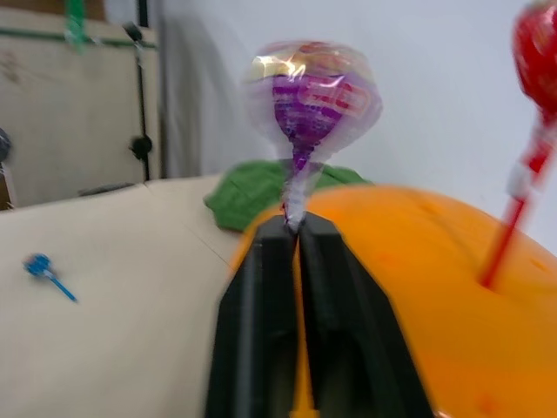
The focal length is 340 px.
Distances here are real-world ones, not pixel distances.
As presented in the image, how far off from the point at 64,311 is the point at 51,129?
0.708 metres

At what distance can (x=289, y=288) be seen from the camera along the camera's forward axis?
0.216 feet

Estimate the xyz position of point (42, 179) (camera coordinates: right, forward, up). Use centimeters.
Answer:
(-57.9, 85.0, 7.2)

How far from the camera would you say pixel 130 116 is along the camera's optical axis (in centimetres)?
91.9

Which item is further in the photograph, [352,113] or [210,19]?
[210,19]

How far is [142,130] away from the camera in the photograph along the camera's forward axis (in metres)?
0.942

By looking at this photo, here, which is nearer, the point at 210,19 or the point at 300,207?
the point at 300,207

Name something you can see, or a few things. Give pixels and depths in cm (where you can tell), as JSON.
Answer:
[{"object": "worktop", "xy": [112, 349]}, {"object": "red lollipop", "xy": [538, 61]}, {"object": "blue lollipop", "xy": [40, 267], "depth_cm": 32.6}]

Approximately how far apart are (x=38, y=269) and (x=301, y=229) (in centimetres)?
33.3

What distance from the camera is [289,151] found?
10.2 cm

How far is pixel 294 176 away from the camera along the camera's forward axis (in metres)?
0.100

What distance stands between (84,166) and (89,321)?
0.721 meters

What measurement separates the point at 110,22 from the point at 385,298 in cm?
104.4

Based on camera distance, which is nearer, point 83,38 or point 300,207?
point 300,207

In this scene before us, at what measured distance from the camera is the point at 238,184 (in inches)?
18.63

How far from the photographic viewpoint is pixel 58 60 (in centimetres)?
81.1

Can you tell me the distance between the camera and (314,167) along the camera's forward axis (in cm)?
10.1

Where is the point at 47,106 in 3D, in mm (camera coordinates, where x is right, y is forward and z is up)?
(-547, 820, 246)
